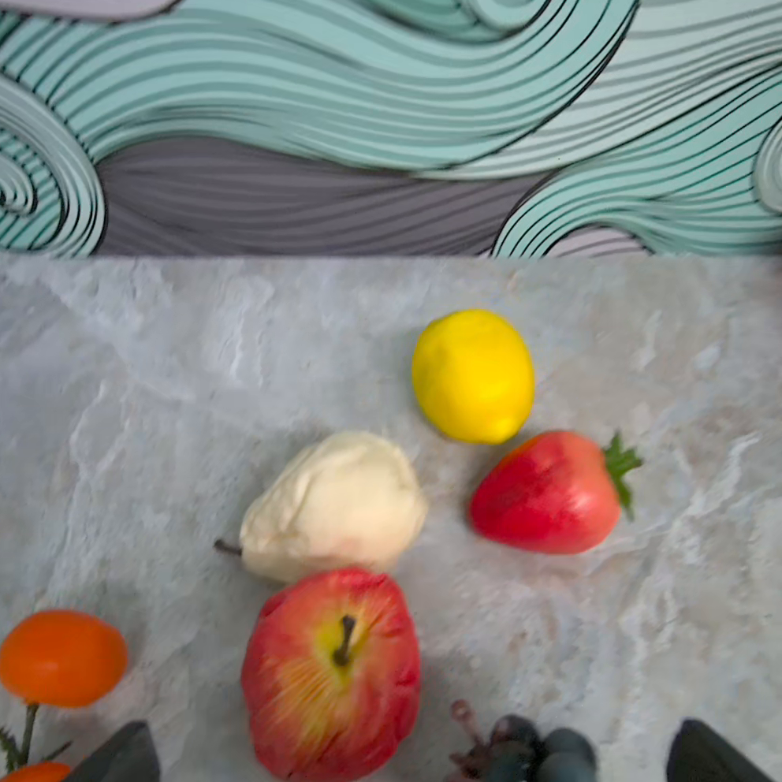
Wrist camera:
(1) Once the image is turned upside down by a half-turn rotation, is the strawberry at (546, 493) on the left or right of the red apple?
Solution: left
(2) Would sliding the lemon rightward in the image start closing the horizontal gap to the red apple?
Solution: no
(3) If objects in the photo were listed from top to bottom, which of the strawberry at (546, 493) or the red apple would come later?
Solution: the red apple
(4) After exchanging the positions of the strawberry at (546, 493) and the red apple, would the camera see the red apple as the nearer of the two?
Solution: no
